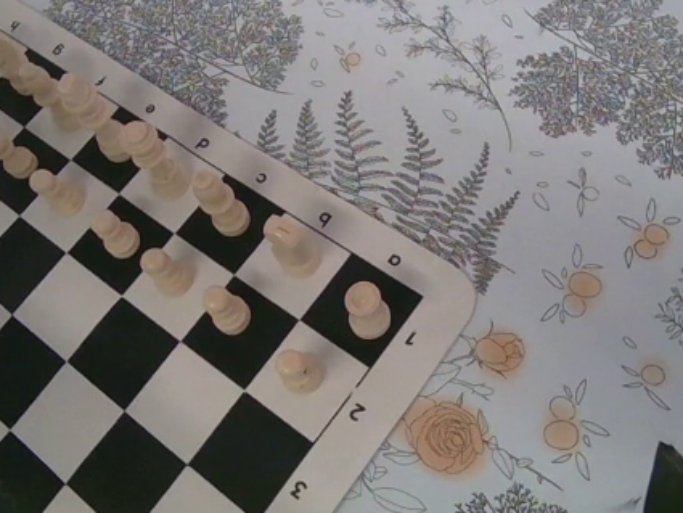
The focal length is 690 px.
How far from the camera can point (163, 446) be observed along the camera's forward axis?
281 mm

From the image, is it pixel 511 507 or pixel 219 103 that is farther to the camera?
pixel 219 103

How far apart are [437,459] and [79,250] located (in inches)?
7.43

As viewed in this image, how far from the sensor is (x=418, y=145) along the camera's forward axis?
0.318 metres

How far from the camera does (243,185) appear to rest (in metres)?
0.323

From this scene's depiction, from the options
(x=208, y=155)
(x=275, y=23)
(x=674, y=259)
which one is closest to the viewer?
(x=674, y=259)

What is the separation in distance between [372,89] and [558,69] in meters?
0.087

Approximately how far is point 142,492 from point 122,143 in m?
0.143

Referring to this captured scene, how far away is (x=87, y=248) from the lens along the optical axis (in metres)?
0.322

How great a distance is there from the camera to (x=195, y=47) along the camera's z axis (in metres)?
0.360

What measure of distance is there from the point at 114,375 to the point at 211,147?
116 mm

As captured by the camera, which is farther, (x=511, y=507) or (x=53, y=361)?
(x=53, y=361)

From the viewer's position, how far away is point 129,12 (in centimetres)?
37.7

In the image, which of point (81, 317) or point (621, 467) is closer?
point (621, 467)

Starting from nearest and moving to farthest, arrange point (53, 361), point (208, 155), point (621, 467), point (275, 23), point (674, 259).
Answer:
point (621, 467), point (674, 259), point (53, 361), point (208, 155), point (275, 23)

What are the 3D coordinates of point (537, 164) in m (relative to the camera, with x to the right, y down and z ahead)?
(0.086, -0.040, 0.306)

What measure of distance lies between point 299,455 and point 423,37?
20.7 centimetres

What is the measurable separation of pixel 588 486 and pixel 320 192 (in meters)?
0.163

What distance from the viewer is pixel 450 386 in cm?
27.5

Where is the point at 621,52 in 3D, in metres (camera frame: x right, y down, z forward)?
(0.130, -0.095, 0.321)

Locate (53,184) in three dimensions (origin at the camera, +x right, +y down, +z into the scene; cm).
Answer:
(-13.1, -3.3, 31.1)

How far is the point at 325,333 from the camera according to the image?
290 millimetres

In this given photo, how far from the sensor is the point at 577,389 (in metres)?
0.267
